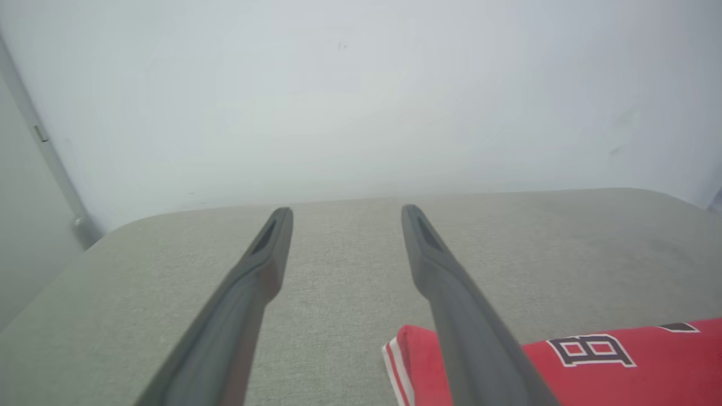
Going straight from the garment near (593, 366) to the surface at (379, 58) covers 22.9 inches.
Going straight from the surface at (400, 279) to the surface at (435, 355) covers 4.6 inches.
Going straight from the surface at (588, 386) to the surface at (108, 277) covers 20.6 inches.
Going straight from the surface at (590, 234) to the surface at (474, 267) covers 8.4 inches.
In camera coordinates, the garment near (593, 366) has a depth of 9.0 inches.
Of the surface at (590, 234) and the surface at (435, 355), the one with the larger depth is the surface at (590, 234).
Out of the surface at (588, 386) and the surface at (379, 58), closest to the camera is the surface at (588, 386).
